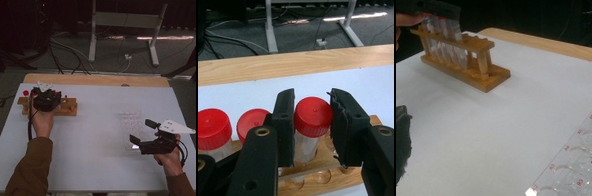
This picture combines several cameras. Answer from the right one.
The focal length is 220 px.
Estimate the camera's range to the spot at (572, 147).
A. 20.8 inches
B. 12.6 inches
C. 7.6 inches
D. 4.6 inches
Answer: C
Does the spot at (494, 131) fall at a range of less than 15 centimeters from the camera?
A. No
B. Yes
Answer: A
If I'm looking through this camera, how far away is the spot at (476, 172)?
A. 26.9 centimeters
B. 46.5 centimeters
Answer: A
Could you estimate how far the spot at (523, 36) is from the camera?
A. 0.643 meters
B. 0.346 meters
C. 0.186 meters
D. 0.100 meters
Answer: A
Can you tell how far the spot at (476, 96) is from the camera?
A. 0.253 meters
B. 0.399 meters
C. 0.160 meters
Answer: B
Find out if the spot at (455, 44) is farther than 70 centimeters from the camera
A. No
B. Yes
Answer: A
